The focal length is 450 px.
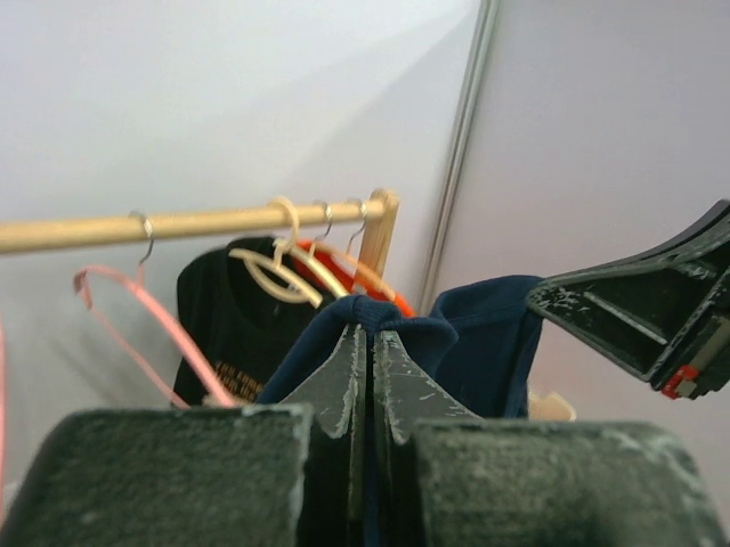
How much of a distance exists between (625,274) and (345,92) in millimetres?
713

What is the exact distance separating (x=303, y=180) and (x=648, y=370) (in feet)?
2.38

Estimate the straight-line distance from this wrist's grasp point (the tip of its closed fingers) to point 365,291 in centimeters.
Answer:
47.4

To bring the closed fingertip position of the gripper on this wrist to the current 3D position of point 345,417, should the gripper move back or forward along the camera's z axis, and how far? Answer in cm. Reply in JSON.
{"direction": "back", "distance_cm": 7.7}

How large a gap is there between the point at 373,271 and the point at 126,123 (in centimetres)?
42.4

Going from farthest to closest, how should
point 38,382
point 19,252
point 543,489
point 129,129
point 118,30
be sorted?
point 38,382 > point 129,129 > point 118,30 > point 19,252 > point 543,489

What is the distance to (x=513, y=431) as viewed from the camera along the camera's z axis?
0.03m

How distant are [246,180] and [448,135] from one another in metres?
0.51

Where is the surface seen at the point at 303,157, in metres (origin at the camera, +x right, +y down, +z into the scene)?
(-0.127, -0.221, 0.846)

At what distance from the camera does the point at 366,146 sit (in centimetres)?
92.4

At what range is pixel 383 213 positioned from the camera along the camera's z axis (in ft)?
2.09

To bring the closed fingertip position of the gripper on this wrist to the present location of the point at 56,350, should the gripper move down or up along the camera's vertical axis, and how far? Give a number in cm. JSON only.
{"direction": "down", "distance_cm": 10.5}

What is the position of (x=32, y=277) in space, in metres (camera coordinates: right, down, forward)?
(-0.503, 0.005, 0.655)

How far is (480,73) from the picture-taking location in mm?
1012

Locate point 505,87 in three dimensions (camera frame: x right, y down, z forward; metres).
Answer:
(0.297, -0.413, 0.976)

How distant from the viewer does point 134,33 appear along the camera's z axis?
60.6cm

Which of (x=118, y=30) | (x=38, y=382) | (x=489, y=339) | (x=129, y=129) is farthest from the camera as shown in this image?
(x=38, y=382)

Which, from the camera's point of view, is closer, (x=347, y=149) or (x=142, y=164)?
(x=142, y=164)

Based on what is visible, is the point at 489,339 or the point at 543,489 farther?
the point at 489,339

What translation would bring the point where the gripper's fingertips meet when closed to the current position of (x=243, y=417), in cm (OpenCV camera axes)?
(-1.1, -0.8, -11.5)

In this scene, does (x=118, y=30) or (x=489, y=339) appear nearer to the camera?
(x=489, y=339)

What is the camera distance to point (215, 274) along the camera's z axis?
2.119ft

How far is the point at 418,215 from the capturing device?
1.11 meters

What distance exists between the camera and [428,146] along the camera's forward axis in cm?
102.9

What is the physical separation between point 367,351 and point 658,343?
0.20 metres

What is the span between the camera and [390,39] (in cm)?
85.2

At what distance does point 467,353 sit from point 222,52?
0.65m
